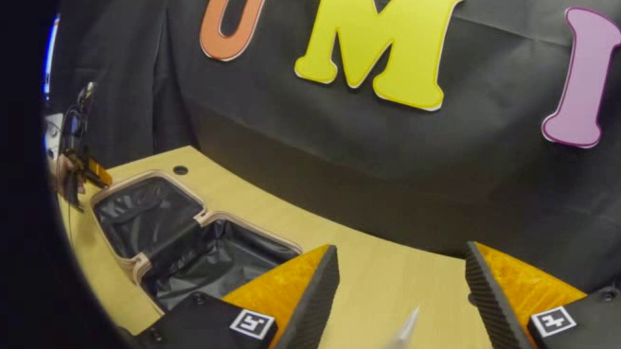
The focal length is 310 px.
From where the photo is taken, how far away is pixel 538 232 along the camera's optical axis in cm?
56.7

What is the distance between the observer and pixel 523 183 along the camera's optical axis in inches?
21.66

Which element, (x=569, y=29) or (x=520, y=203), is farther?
(x=520, y=203)

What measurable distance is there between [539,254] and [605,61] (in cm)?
54.7

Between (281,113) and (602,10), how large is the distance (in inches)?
31.80

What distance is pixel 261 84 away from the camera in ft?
2.42

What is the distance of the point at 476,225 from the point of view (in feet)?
2.10

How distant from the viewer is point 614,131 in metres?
0.41

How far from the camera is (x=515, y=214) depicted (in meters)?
0.58

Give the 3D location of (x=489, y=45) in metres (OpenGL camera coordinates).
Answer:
(0.347, 0.292, -0.492)

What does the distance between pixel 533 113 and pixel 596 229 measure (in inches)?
15.37

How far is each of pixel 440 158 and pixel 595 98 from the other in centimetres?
37.7

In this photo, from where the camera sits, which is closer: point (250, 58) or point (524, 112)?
point (524, 112)

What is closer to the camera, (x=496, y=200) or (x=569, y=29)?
(x=569, y=29)

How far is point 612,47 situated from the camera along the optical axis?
0.35 metres

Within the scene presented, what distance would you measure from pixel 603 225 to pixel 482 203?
0.34 meters

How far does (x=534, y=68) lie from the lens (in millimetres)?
459

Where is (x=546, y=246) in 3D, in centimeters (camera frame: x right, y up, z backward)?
(54.5, -22.2, -57.1)

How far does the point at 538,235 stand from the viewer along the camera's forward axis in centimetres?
57.1

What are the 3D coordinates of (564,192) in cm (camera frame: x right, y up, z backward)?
(54.3, -6.4, -51.1)

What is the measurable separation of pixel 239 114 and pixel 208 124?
9.4cm
